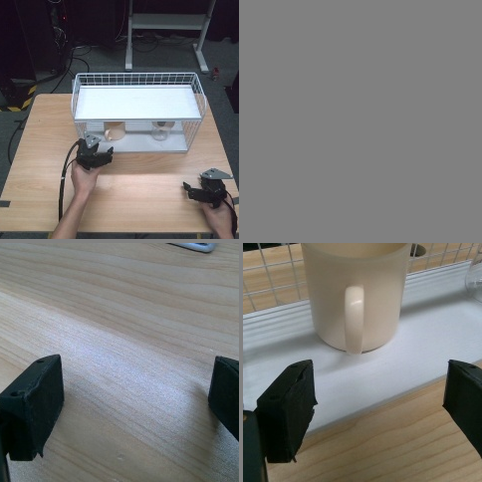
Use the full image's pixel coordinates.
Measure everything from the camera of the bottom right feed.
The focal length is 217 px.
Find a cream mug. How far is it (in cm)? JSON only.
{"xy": [356, 292], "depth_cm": 12.9}
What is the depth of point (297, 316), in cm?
23.2
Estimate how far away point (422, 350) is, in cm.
20.9
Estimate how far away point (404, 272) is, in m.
0.164
